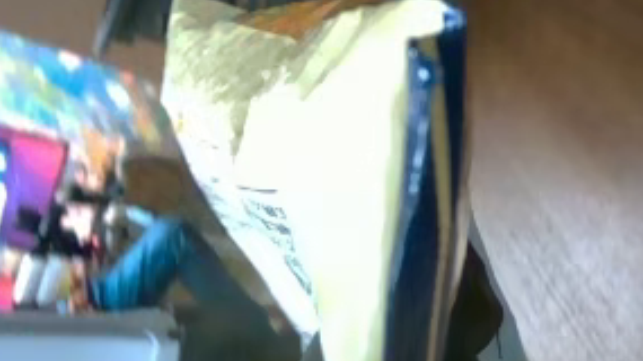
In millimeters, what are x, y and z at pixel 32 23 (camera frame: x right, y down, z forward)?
(-331, -183, 860)

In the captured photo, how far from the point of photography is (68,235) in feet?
8.049

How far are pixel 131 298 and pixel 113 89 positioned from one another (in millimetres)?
1064

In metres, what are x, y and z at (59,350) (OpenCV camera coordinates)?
(-0.175, 0.113, 0.531)

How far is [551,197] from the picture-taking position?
46.0 cm

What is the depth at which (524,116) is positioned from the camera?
20.02 inches

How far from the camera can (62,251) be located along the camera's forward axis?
243.9cm

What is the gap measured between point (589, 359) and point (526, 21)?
0.833 feet

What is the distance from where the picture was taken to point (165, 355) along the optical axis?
0.546 metres

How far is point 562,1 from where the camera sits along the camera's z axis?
0.496 meters

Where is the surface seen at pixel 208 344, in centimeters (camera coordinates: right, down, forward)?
(-7.9, 11.6, 55.6)

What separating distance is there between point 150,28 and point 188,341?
26.5cm

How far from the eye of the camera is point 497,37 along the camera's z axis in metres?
0.565

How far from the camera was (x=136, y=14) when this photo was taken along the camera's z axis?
0.628 meters

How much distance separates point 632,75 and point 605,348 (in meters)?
0.156

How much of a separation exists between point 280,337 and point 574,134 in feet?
0.871

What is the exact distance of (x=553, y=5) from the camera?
50.4 centimetres
